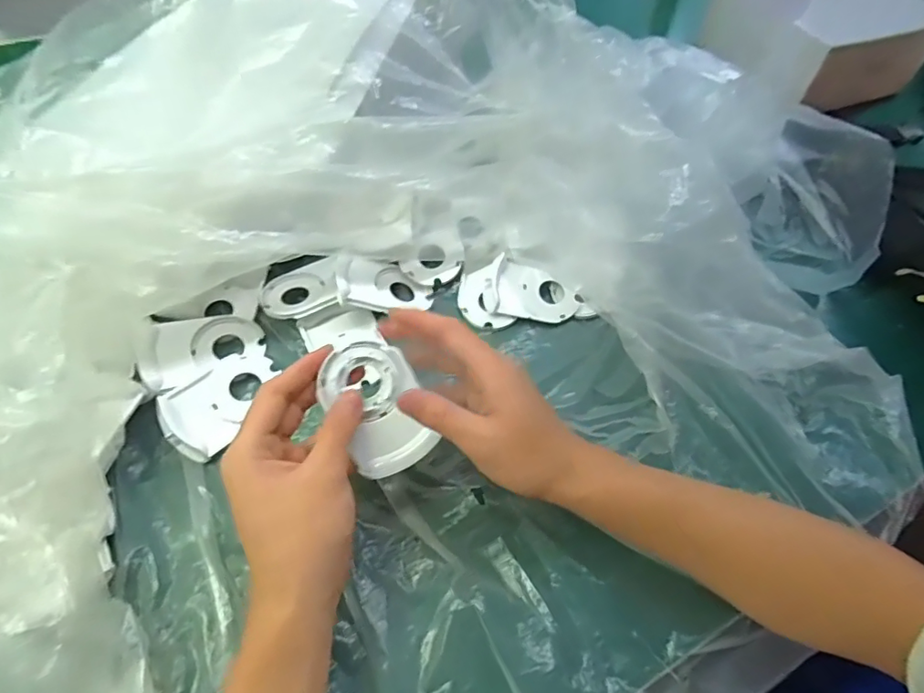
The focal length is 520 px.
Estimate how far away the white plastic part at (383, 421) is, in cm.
32.6
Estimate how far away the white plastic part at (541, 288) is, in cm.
45.6
